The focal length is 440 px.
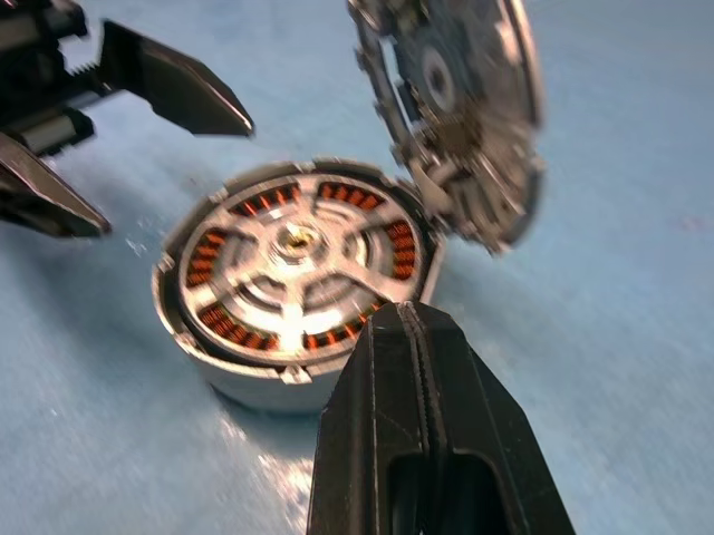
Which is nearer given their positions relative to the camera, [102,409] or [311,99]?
[102,409]

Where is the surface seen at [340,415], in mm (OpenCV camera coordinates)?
(-1, 23, 68)

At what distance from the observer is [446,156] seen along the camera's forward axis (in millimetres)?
130

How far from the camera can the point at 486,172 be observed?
110mm

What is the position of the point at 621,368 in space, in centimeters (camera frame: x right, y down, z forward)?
(9.0, 3.4, 14.4)

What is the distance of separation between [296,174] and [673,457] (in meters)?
0.16

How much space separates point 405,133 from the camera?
0.15m

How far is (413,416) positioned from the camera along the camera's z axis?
6.4 cm

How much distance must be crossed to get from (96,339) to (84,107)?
100 mm

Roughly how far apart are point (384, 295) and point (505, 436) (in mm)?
76

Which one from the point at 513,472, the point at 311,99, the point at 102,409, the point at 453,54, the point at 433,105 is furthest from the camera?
the point at 311,99

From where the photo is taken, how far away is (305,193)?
170mm

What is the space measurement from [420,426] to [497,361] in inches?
3.82

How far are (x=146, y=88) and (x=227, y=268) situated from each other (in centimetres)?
9.5

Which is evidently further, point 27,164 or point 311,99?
point 311,99

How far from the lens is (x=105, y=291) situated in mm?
189

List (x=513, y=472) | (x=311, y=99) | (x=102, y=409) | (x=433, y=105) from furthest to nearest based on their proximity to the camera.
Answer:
(x=311, y=99), (x=102, y=409), (x=433, y=105), (x=513, y=472)

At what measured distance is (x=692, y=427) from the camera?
0.432ft

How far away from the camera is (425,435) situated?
0.06 meters

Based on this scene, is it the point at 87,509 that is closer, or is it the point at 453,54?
the point at 453,54

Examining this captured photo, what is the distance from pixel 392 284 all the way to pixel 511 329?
0.05 metres

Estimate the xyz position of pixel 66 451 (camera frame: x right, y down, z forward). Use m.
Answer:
(-0.094, 0.061, 0.144)

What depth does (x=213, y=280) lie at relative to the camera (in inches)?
5.83
